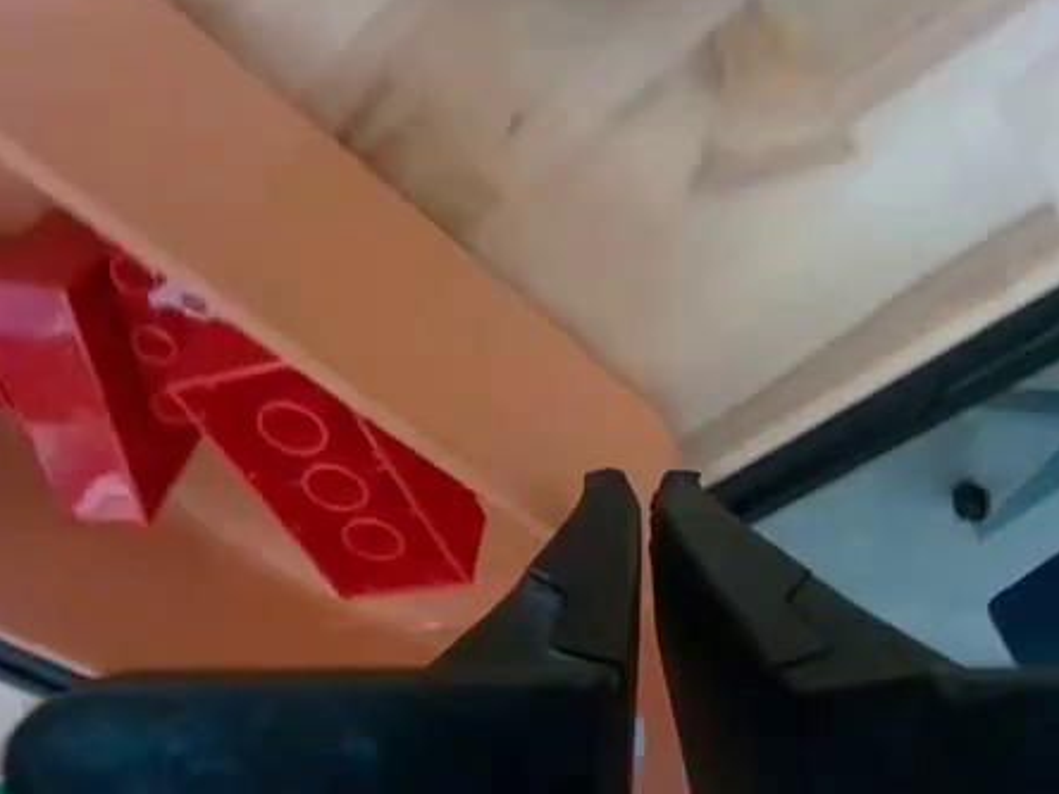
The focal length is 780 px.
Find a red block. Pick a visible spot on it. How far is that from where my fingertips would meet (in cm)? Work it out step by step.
Where the fingertips would meet: at (645, 507), depth ~ 11.0 cm
Red block: at (39, 304), depth ~ 14.2 cm
Ahead = object depth - fingertip depth = 14.2 - 11.0 = 3.2 cm
Right of the fingertips ~ -10.9 cm
Down from the fingertips ~ -3.2 cm
Distance = sqrt(ahead**2 + right**2 + down**2) = sqrt(3.2**2 + (-10.9)**2 + (-3.2)**2) = 11.8 cm
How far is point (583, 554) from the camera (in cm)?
7.9
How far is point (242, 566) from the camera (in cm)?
22.2
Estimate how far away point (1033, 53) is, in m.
0.145
